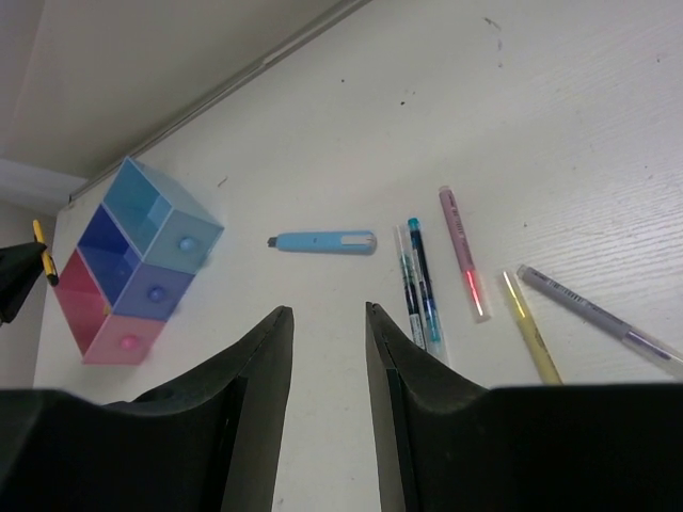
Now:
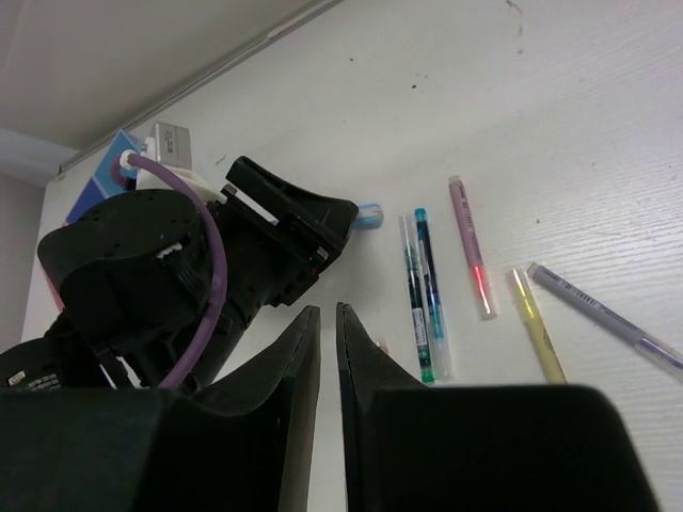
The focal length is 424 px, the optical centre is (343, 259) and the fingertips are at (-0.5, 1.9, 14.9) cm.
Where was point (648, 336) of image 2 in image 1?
[634, 330]
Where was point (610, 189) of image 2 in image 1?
[592, 191]
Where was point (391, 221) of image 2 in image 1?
[386, 232]
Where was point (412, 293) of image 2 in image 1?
[409, 300]
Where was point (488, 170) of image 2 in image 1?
[475, 178]
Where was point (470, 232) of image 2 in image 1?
[461, 238]
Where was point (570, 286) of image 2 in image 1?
[558, 285]
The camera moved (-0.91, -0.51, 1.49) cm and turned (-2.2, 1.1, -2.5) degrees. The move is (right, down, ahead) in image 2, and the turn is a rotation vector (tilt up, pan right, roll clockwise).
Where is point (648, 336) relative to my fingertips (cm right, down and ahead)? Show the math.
In image 1: (634, 330)
Lens distortion: small
Without the rotation = (634, 330) rotated by (2.2, -1.1, 2.5) degrees = (618, 325)
Disparity in x = 618 - 648 = -30 px
Pixels from centre = 618 - 343 = 275 px
Depth = (focal length * move right - pixels from centre * move ahead) / disparity = (424 * (-0.91) - 275 * 1.49) / (-30) = (-385.84 - 409.75) / (-30) = -795.59 / (-30) = 26.5 cm
Right of the camera: about 19.4 cm
Down from the camera: about 4.9 cm
From the fingertips = (right, down, depth) - fingertips = (19.4, 4.9, 26.5) - (-0.5, 1.9, 14.9) = (19.9, 3.0, 11.6) cm
Would the fingertips close on that exact spot? no
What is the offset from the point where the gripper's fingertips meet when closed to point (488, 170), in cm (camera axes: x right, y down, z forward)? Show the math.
In image 1: (475, 178)
Lens distortion: small
Without the rotation = (475, 178) rotated by (2.2, -1.1, 2.5) degrees = (471, 167)
Disparity in x = 471 - 488 = -17 px
Pixels from centre = 471 - 343 = 128 px
Depth = (focal length * move right - pixels from centre * move ahead) / disparity = (424 * (-0.91) - 128 * 1.49) / (-17) = (-385.84 - 190.72) / (-17) = -576.56 / (-17) = 33.9 cm
Right of the camera = (x - centre x) * depth / focal length = (488 - 343) * 33.9 / 424 = 11.6 cm
Down from the camera = (y - centre y) * depth / focal length = (170 - 259) * 33.9 / 424 = -7.1 cm
From the fingertips = (right, down, depth) - fingertips = (11.6, -7.1, 33.9) - (-0.5, 1.9, 14.9) = (12.1, -9.0, 19.0) cm
Would the fingertips close on that exact spot? no
